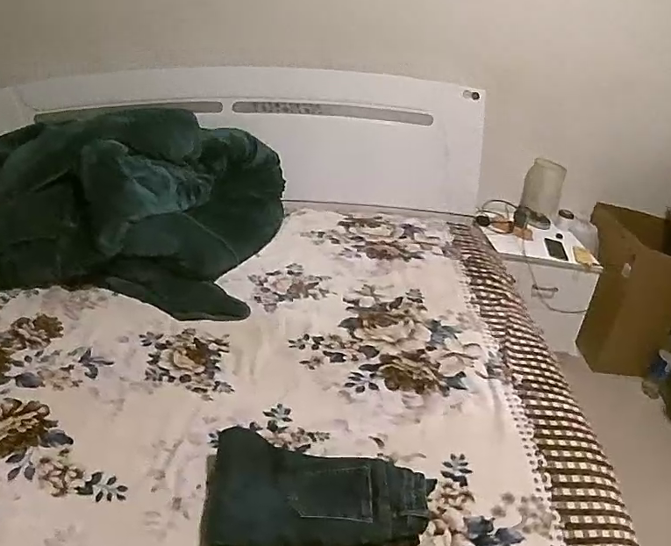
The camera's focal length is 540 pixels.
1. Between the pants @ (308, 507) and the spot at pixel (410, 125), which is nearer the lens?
The pants @ (308, 507)
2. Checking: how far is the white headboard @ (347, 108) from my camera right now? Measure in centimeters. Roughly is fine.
Around 180 cm
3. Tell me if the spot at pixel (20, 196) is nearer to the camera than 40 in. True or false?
False
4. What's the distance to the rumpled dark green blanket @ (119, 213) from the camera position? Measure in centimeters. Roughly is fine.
Around 119 cm
